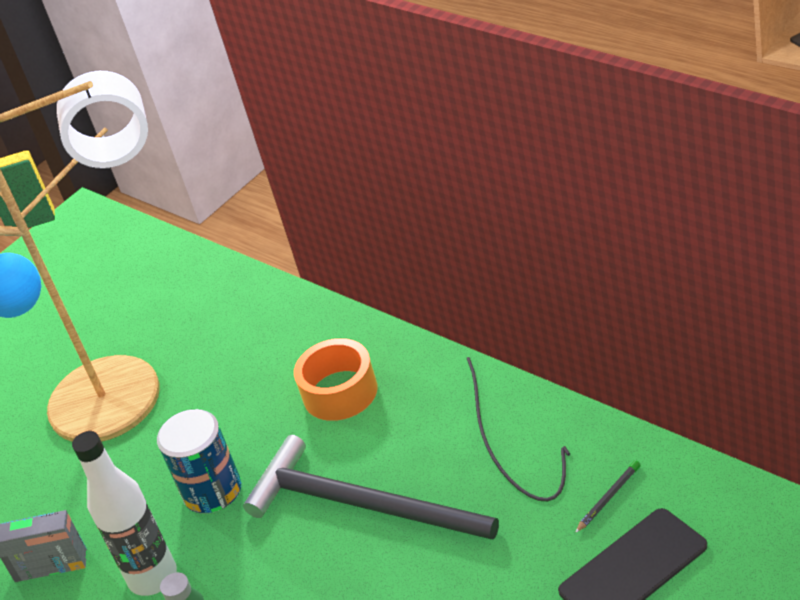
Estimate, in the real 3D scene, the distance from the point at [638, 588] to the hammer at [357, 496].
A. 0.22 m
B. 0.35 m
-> B
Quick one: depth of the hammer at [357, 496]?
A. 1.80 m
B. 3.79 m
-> A
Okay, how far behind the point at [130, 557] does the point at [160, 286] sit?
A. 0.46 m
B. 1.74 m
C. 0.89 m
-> A
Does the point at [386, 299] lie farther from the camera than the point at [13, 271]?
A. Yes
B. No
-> A
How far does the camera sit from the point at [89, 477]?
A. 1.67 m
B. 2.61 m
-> A
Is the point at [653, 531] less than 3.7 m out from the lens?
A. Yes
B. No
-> A
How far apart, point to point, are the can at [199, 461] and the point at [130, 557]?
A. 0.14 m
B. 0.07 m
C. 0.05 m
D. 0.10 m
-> A
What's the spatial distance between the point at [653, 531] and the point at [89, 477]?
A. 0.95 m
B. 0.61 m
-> B
